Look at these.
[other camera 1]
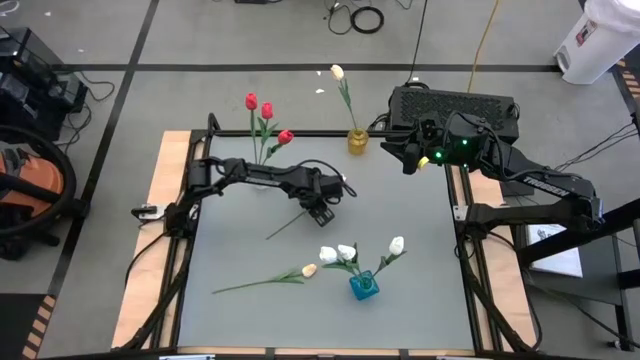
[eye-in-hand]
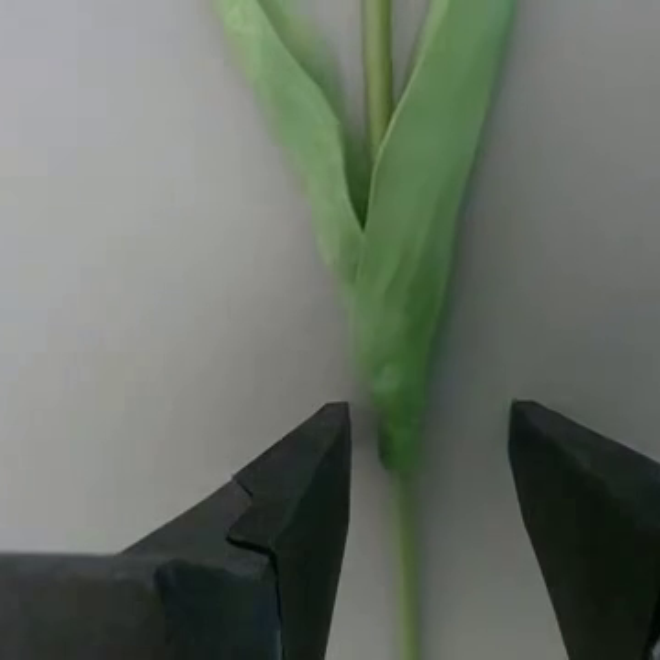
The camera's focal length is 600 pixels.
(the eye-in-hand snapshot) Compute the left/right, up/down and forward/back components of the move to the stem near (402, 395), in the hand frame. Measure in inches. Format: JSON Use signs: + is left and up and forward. {"left_in": 0.2, "up_in": 0.4, "forward_in": 0.0}
